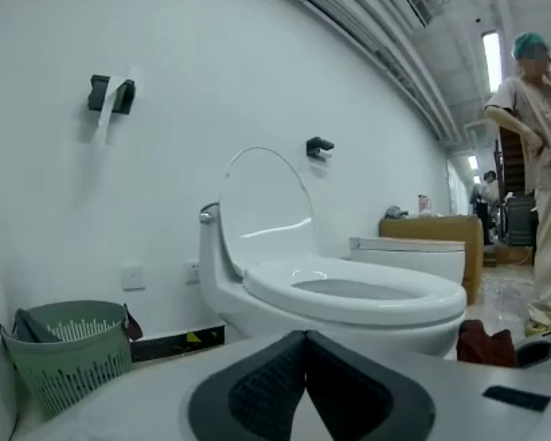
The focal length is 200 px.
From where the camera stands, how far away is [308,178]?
1.251 metres

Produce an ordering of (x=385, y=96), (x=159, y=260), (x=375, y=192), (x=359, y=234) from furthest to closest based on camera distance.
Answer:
1. (x=385, y=96)
2. (x=375, y=192)
3. (x=359, y=234)
4. (x=159, y=260)

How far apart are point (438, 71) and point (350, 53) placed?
1.699 meters

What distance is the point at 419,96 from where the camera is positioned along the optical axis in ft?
7.719

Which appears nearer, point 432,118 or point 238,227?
point 238,227

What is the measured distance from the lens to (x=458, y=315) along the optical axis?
0.198m

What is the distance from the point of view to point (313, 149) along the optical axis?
1216mm

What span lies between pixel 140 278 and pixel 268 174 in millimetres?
644

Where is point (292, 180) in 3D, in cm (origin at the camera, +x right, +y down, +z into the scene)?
(6.2, -15.1, 75.8)

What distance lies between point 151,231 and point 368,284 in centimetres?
80.5

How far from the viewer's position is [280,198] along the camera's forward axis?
70.5 cm

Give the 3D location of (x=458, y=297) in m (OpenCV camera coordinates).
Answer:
(0.258, 0.108, 0.206)

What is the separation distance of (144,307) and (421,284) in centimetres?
94.0

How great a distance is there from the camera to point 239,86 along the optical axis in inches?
40.01

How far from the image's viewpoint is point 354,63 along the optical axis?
171.2cm

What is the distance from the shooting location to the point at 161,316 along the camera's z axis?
2.470ft

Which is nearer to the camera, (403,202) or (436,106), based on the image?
(403,202)

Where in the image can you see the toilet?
(335, 292)
